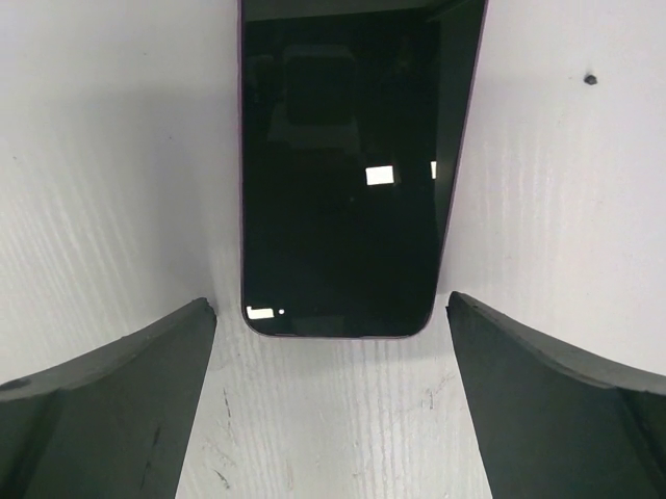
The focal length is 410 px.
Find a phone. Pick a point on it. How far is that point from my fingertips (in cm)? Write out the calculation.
Where the fingertips would meet: pixel (330, 302), depth ≈ 14.9 cm
Phone: pixel (357, 96), depth ≈ 12.5 cm
Ahead = object depth − fingertip depth = 12.5 − 14.9 = -2.4 cm
Right of the fingertips ≈ 0.9 cm
Down from the fingertips ≈ -6.7 cm
Total distance = √(ahead² + right² + down²) = √((-2.4)² + 0.9² + (-6.7)²) = 7.2 cm
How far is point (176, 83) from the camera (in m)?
0.126
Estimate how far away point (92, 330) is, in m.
0.154
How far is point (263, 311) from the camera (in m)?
0.154
